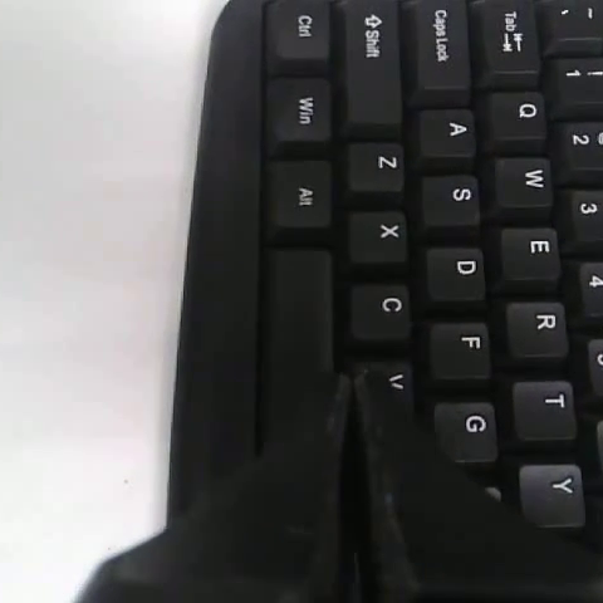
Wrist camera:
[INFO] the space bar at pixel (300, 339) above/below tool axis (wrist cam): 7 millimeters up.
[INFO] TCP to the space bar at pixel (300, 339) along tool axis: 34 millimeters.
